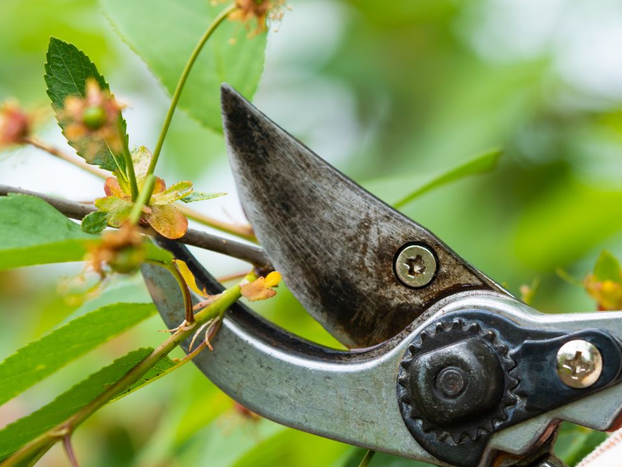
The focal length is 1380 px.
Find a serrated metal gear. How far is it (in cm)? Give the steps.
Location: (449, 338)
Edge pixels: (447, 321), (470, 441)
Apparent size = sqrt((470 - 447)**2 + (441 - 321)**2) = 122 px
Physical size ~ 2.2 cm
Distance = focal length * physical size / apparent size = 1380 * 2.2 / 122 = 24.9 cm
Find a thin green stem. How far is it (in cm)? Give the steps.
Location: (155, 356)
Edge pixels: (60, 433), (255, 277)
Apparent size = sqrt((255 - 60)**2 + (433 - 277)**2) = 250 px
Physical size ~ 4.4 cm
Distance = focal length * physical size / apparent size = 1380 * 4.4 / 250 = 24.3 cm
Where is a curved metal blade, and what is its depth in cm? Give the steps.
Location: (332, 233)
Edge pixels: (222, 99), (416, 317)
Apparent size = sqrt((416 - 222)**2 + (317 - 99)**2) = 292 px
Physical size ~ 5.5 cm
Distance = focal length * physical size / apparent size = 1380 * 5.5 / 292 = 26.0 cm
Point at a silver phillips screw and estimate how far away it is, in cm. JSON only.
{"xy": [578, 364], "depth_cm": 24.5}
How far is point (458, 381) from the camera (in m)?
0.25
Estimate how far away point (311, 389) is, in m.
0.26
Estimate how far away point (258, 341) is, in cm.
26.5
